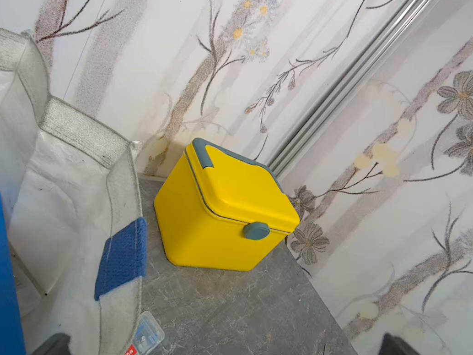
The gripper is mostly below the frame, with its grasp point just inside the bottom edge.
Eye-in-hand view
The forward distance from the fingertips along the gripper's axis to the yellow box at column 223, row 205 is 30.8 cm.
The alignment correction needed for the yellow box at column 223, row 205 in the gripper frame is 0.3 cm left and 14.8 cm down.
